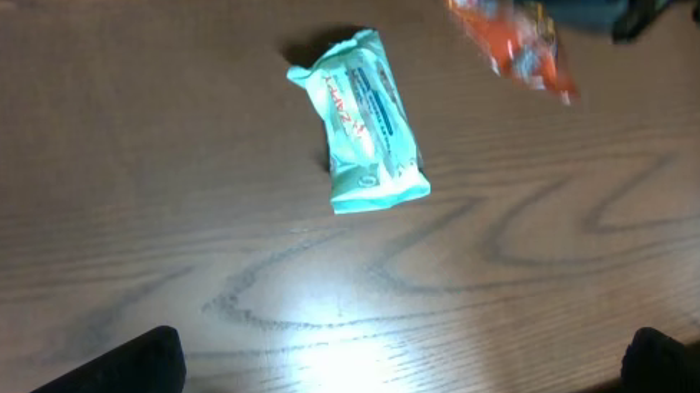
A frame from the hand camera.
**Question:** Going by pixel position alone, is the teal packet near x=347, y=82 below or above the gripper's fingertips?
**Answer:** above

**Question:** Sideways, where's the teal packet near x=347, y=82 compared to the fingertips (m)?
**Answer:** left by 0.034 meters

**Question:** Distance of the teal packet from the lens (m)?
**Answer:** 0.300 meters

